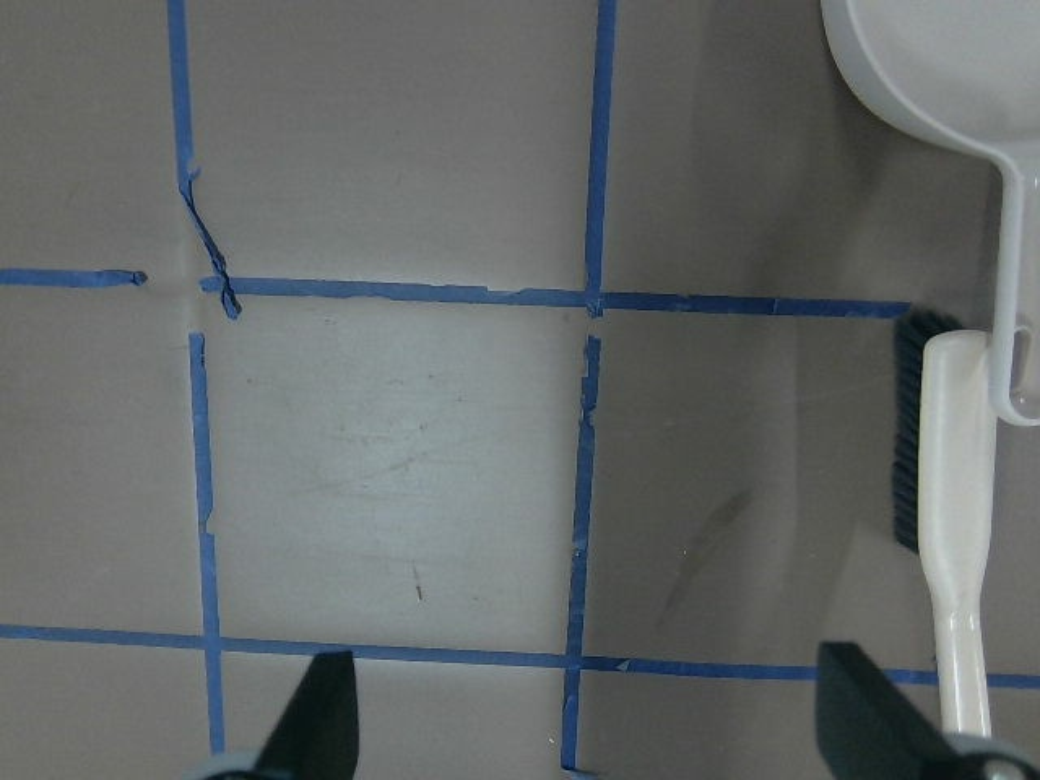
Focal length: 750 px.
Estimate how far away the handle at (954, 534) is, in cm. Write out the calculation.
Real size ≈ 22.0 cm
Edges: (950, 729), (959, 331)
Size in the image = √((959 - 950)² + (729 - 331)²) = 398 px
Depth = focal length · real size / size in the image = 750 · 22.0 / 398 = 41.5 cm
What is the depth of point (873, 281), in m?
0.439
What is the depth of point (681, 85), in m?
0.418
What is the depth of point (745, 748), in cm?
50.7
